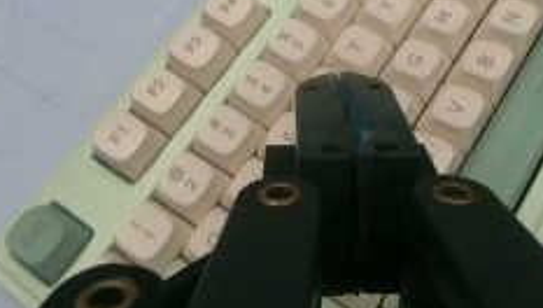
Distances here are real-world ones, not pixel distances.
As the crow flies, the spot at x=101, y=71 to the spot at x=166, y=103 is eight centimetres.
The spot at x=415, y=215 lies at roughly seven centimetres from the camera.
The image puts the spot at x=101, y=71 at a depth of twenty-three centimetres.
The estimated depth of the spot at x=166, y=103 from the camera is sixteen centimetres.
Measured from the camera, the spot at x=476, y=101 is fourteen centimetres away.
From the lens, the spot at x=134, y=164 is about sixteen centimetres away.
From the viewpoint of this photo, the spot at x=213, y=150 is fifteen centimetres away.
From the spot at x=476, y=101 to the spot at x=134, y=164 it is eleven centimetres.
